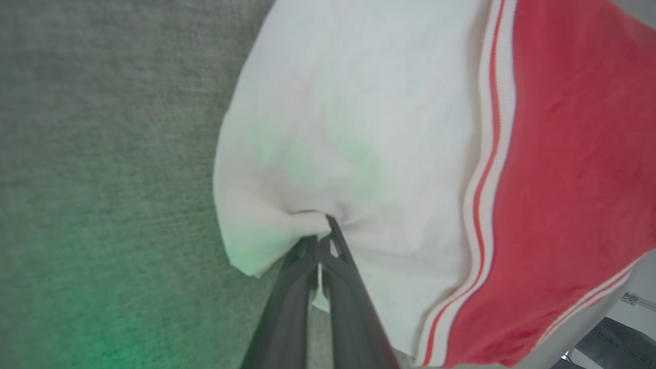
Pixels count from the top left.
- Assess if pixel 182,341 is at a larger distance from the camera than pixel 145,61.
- Yep
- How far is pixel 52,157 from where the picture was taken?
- Roughly 5.9 cm from the viewpoint.
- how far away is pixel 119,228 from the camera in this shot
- The camera is 7.1 cm from pixel 119,228.
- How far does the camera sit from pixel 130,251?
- I'd say 7.5 cm.
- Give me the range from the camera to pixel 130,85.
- That's 6.5 cm.
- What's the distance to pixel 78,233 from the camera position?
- I'd say 6.6 cm.
